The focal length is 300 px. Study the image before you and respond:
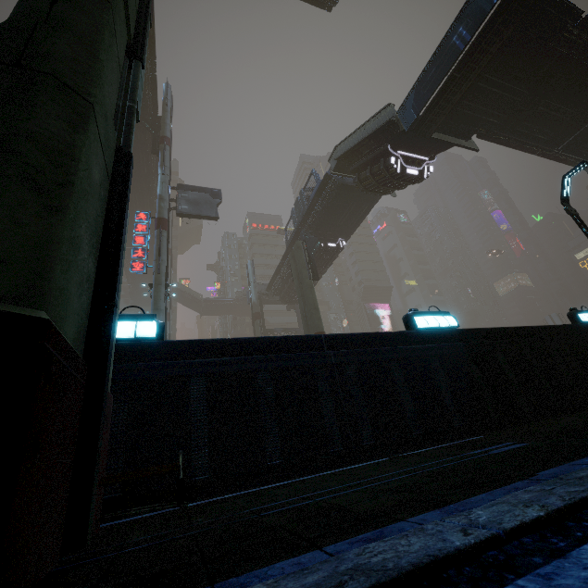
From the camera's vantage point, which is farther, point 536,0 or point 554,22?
point 554,22

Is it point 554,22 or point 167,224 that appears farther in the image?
point 167,224

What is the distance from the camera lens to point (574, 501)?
1106 mm

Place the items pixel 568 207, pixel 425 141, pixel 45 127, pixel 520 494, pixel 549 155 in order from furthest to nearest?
pixel 549 155 → pixel 425 141 → pixel 568 207 → pixel 45 127 → pixel 520 494

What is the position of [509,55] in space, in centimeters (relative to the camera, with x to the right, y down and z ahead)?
(963, -1065, 1321)

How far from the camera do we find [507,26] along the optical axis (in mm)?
11675

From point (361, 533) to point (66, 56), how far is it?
3563 millimetres

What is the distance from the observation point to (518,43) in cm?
1286

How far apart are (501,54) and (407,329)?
1503cm

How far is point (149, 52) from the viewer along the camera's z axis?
77.6 feet

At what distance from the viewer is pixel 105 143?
8.70ft

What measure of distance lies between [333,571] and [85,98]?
3.14m

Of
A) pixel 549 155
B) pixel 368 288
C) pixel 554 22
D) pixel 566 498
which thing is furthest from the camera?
pixel 368 288

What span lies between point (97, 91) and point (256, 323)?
3502cm

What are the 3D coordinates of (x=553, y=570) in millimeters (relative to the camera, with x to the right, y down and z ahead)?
(684, 729, 780)

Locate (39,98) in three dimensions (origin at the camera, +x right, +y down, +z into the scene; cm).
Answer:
(-164, -126, 191)

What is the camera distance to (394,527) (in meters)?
1.26

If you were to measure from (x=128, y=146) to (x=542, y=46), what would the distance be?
61.2 ft

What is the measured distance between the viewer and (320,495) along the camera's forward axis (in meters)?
2.30

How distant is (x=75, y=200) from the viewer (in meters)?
1.90

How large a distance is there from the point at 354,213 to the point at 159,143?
17190mm

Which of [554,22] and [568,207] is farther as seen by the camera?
[554,22]

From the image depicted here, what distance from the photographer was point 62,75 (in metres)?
2.13
